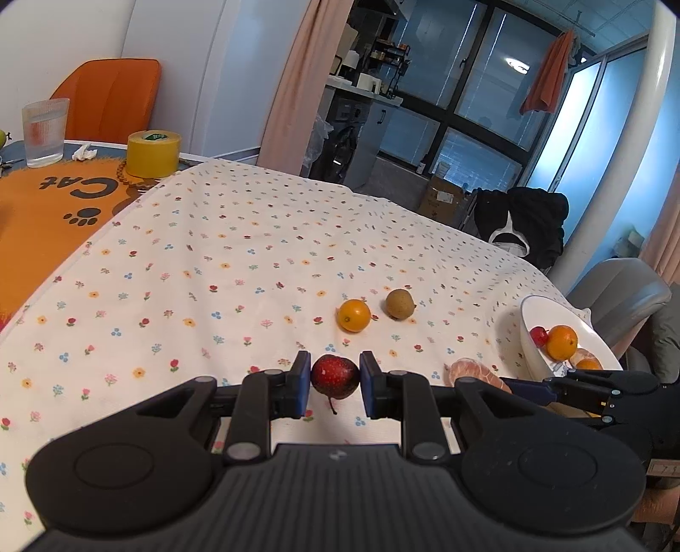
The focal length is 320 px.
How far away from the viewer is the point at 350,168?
2187mm

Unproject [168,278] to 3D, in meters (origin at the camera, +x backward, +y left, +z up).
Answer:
(-0.210, 0.124, 0.005)

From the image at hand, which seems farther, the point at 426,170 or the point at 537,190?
the point at 426,170

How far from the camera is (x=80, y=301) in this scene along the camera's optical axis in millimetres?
171

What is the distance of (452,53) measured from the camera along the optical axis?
2.08 metres

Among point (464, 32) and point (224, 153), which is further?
point (464, 32)

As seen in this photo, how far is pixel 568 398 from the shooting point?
18.0 centimetres

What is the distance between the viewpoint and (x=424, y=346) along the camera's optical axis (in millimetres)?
263

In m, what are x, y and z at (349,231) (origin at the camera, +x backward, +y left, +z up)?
(-0.384, -0.016, 0.065)

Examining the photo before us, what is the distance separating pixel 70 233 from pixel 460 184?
2.87 m

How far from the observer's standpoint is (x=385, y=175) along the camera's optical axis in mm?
2733

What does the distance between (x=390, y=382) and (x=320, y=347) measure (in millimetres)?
121

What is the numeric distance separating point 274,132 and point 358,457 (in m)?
1.22

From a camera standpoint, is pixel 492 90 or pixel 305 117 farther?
pixel 492 90

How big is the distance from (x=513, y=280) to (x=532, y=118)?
100.52 inches

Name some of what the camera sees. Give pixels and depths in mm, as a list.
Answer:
- tabletop (238, 238): 302 mm
- small red fruit (335, 376): 131 mm

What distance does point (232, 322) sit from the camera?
0.712 ft

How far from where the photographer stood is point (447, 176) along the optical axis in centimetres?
261.2
